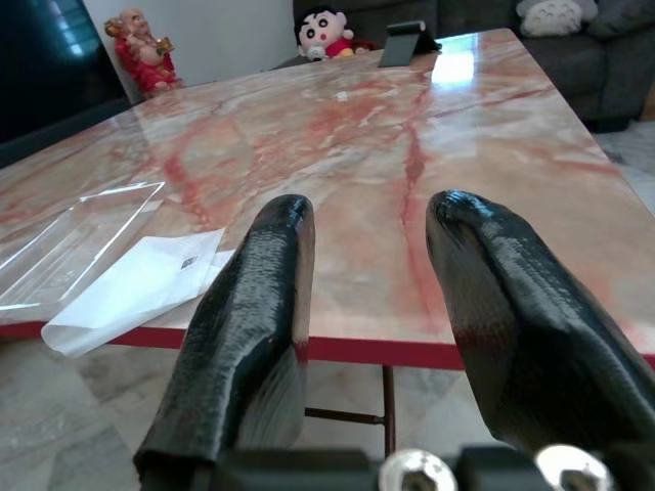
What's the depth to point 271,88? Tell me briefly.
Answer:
In camera coordinates, point 271,88 has a depth of 0.819m.
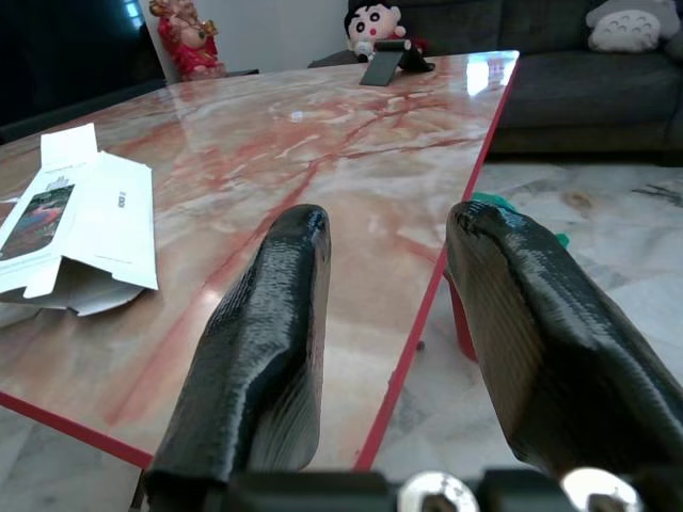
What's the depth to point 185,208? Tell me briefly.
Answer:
In camera coordinates, point 185,208 has a depth of 0.408m.
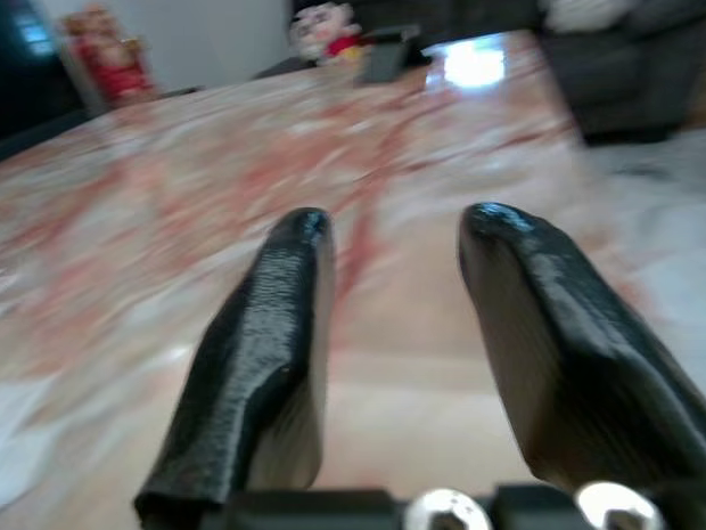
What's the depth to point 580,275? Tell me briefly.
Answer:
In camera coordinates, point 580,275 has a depth of 0.066m.
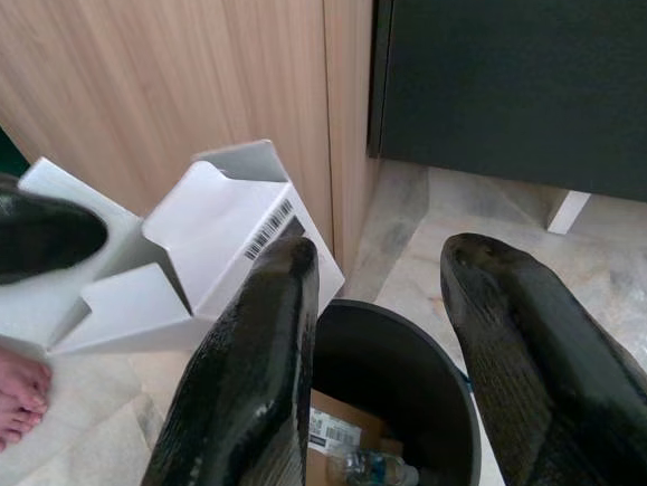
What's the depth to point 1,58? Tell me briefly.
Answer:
In camera coordinates, point 1,58 has a depth of 0.623m.
